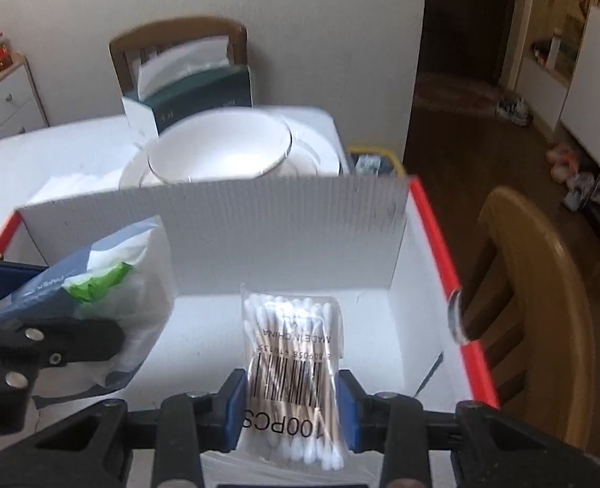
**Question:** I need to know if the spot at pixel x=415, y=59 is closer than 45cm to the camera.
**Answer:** no

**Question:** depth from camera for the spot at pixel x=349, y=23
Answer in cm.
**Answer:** 100.8cm

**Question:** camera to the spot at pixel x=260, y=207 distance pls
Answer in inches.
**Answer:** 9.7in

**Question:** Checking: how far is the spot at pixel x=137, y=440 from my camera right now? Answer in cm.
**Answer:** 7.8cm

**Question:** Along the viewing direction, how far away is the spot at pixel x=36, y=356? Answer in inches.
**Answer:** 4.1in

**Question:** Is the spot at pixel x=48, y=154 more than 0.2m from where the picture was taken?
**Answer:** yes

